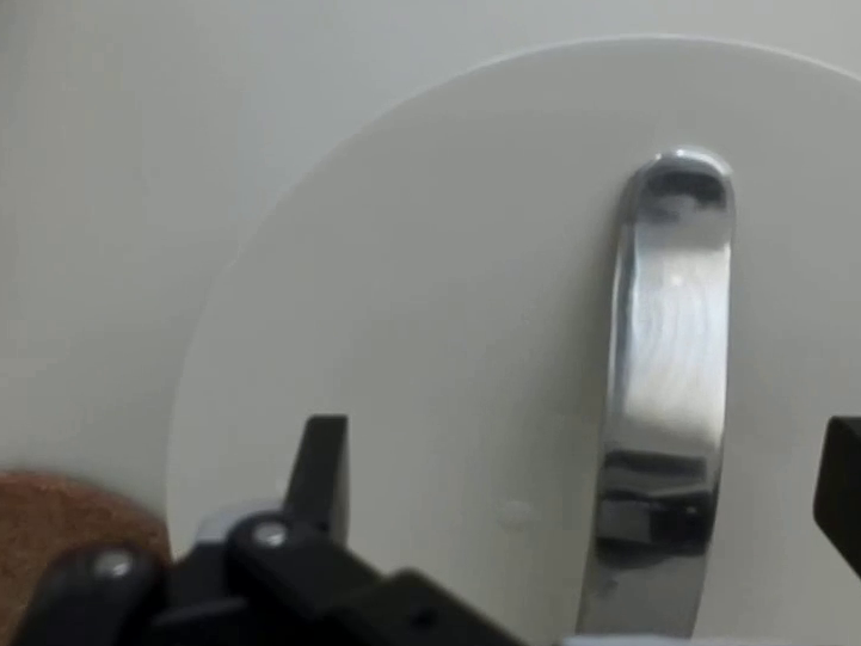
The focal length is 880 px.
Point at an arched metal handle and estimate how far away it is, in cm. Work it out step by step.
Pixel: (672, 338)
Edges: (607, 388), (725, 400)
Apparent span = √((725 - 607)² + (400 - 388)²) = 119 px
Real span ≈ 2.0 cm
Distance from the camera = focal length · real span / apparent span = 880 · 2.0 / 119 = 14.8 cm
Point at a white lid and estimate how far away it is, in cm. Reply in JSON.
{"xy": [457, 326], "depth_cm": 17.5}
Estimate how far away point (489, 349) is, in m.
0.175
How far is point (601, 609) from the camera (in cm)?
15.1
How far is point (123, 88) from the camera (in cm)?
30.0
